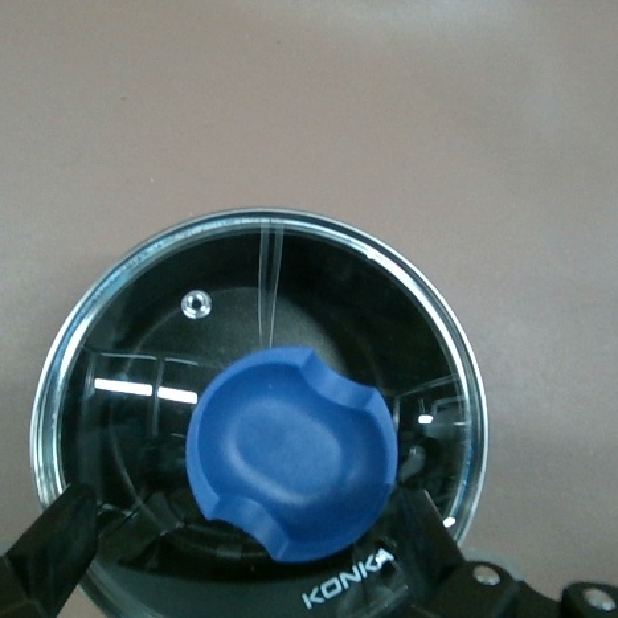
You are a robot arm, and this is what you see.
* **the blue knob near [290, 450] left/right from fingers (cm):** 1.3 right
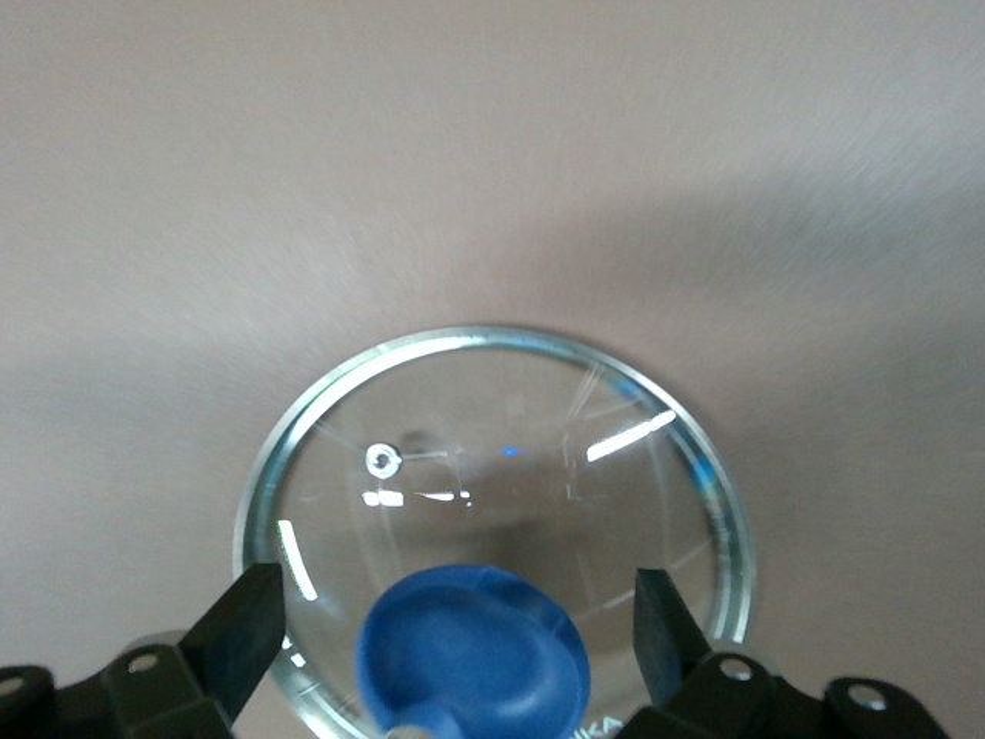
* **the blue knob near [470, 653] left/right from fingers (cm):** 0.3 right
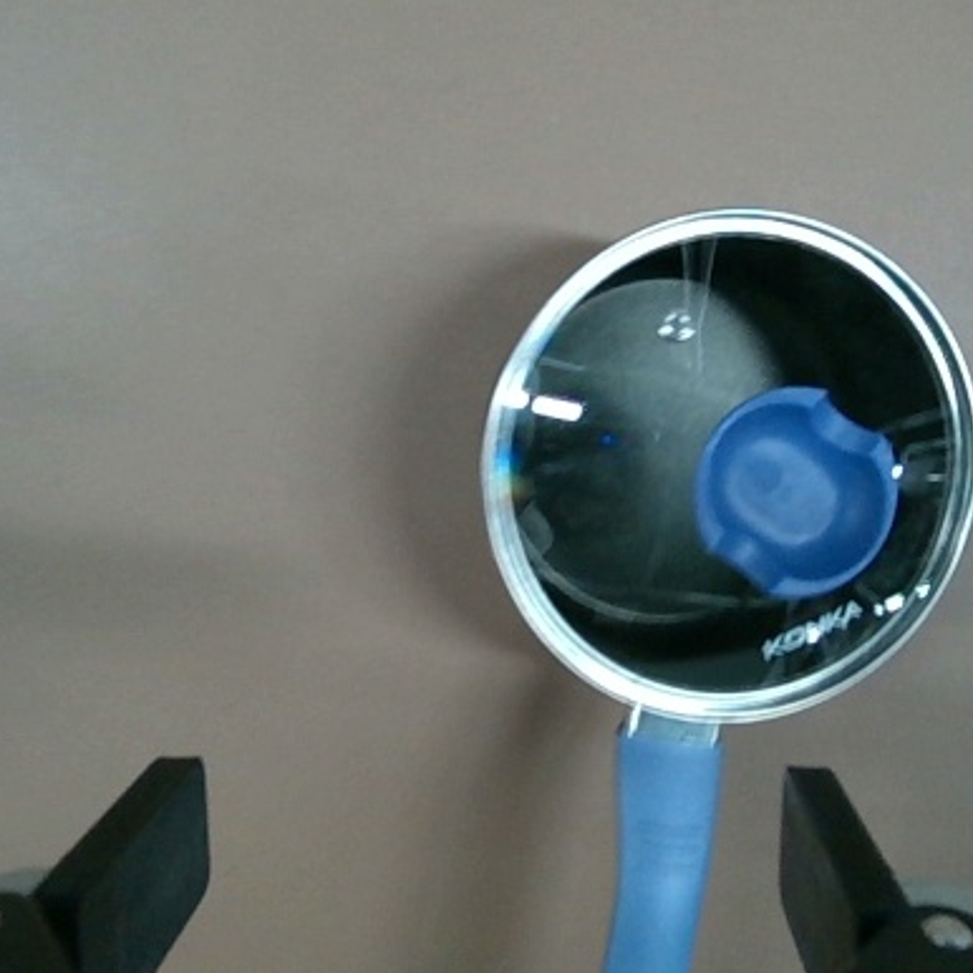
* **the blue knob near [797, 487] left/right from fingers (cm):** 8.0 right
